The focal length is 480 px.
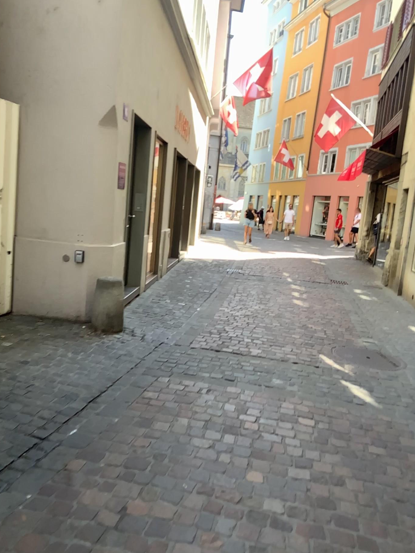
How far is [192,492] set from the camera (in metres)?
2.34

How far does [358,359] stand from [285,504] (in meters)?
2.77

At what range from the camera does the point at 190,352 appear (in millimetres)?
4582

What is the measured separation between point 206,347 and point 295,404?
1.39 m

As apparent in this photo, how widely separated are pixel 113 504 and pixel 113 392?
129 centimetres

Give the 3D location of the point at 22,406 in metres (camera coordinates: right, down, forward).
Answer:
(-1.17, 0.83, 3.06)

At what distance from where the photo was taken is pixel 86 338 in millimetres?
4628

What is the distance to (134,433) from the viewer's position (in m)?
2.86

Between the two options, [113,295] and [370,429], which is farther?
[113,295]

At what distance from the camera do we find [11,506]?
2132 millimetres

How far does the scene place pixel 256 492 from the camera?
239cm

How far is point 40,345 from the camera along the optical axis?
13.9ft

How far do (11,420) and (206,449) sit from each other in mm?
1175

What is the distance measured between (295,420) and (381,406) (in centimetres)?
86

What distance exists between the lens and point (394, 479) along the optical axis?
2.67m

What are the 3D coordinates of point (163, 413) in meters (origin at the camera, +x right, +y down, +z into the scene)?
(-0.29, 0.90, 3.18)

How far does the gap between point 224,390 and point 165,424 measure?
0.78 meters

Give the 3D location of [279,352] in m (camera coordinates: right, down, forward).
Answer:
(0.71, 0.75, 4.79)

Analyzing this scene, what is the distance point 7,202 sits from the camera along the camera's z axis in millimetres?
4920
